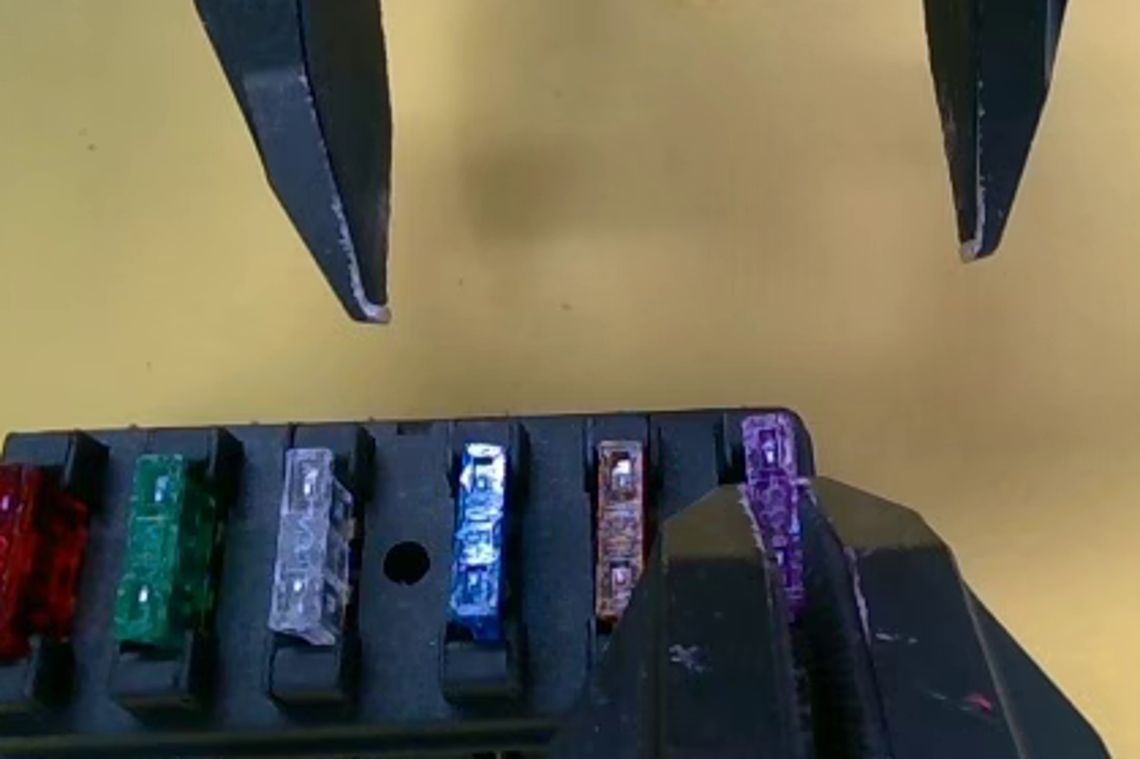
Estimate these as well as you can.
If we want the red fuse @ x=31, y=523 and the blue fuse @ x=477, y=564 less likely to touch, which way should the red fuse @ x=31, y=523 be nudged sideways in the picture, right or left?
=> left
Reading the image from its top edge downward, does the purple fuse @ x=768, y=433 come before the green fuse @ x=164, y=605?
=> yes
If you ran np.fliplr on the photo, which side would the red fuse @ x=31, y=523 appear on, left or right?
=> right
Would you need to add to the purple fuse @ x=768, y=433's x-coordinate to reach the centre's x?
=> no
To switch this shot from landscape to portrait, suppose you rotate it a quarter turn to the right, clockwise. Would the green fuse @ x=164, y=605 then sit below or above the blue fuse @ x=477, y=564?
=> above
